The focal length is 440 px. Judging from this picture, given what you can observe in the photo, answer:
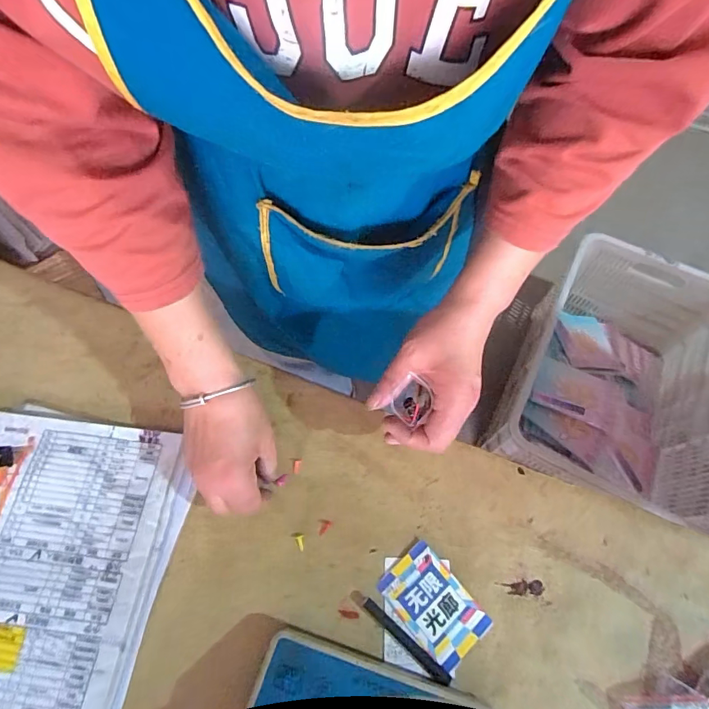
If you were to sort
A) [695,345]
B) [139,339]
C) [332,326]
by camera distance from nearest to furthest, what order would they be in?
[139,339], [332,326], [695,345]

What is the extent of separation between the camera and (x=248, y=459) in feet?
1.17

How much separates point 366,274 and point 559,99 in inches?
9.57

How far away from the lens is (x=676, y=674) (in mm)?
368

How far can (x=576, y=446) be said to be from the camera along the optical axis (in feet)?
3.46

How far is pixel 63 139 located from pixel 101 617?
1.237 ft

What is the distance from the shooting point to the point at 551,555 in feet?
1.33

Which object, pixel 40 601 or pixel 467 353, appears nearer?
pixel 467 353

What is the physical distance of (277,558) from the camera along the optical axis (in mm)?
403

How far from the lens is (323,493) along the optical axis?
1.405 feet

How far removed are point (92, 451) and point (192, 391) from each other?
0.17 m

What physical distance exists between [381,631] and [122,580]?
23.4cm

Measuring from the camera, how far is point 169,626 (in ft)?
1.24

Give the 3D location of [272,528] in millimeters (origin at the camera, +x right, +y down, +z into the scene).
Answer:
(-78, 165, 412)

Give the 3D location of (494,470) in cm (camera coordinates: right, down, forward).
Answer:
(14.1, 11.7, 44.1)

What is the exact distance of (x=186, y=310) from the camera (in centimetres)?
33.8

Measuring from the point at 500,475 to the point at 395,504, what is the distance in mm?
110

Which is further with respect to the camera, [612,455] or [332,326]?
[612,455]

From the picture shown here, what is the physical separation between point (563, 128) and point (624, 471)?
3.319ft

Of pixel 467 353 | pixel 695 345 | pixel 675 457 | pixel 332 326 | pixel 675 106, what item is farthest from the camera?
pixel 695 345

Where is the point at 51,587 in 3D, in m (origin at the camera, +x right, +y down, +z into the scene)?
(-0.268, 0.207, 0.387)

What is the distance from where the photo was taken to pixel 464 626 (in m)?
0.38

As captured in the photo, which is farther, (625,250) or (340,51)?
(625,250)
